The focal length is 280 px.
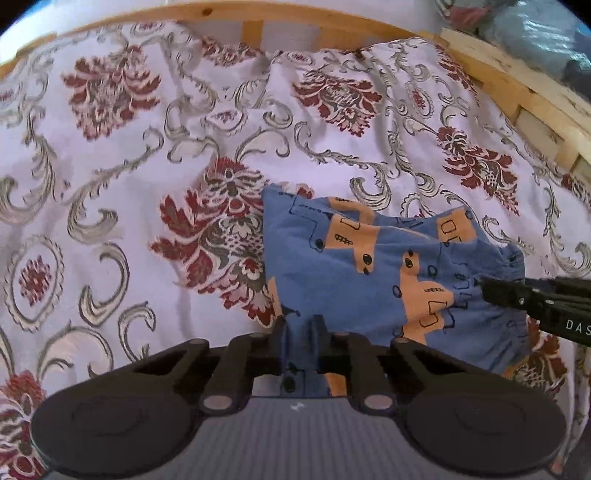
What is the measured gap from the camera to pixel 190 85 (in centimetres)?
35.1

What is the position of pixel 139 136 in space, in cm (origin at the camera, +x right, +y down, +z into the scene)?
(-19.5, -14.7, 27.2)

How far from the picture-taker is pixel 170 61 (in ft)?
1.075

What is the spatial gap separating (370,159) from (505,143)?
0.998 ft

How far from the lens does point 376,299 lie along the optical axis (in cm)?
17.7

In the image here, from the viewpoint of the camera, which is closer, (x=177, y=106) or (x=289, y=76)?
(x=177, y=106)

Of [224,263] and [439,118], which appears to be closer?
[224,263]

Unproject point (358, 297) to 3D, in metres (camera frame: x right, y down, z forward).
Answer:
(0.039, 0.026, 0.176)

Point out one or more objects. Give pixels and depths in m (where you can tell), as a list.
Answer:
- bedspread [110, 206]: 0.215 m
- pants [373, 273]: 0.189 m
- wooden-framed bed [517, 77]

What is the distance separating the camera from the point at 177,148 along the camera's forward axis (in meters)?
0.283

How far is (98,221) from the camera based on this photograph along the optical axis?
0.200 metres

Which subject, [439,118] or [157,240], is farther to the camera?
[439,118]

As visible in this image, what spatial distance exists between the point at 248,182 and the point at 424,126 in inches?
13.34

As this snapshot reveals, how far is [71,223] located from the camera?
18.8cm

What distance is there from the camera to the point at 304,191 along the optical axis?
0.270m

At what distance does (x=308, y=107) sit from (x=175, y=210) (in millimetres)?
260

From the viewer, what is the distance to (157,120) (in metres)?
0.289

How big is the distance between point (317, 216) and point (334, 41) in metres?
0.595
